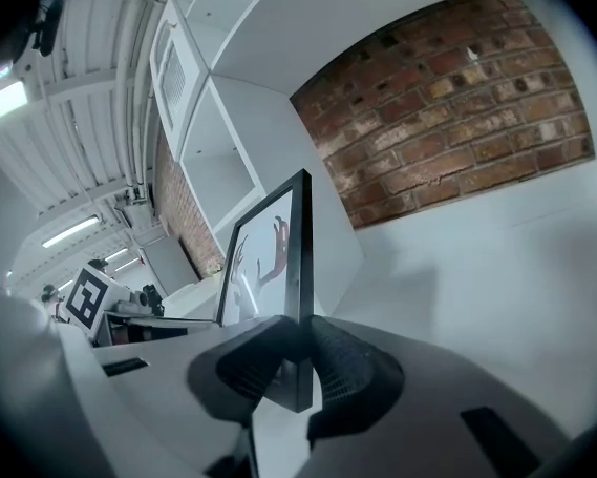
Q1. The surface at (206, 256) nearer to the lens than the surface at (247, 200)? Yes or no?
A1. no

Q2. Which is farther away in this picture, the surface at (399, 185) or the surface at (430, 318)?
A2. the surface at (399, 185)

Q3. How much further from the lens than the surface at (268, 236) is the surface at (179, 137)?
A3. roughly 0.16 meters

Q4. Less than 1 meter between the lens and the surface at (160, 217)? Yes or no?
A4. no

Q5. In three-dimensional space, how far apart are the surface at (268, 236) and the surface at (399, 185)?
A5. roughly 0.40 meters

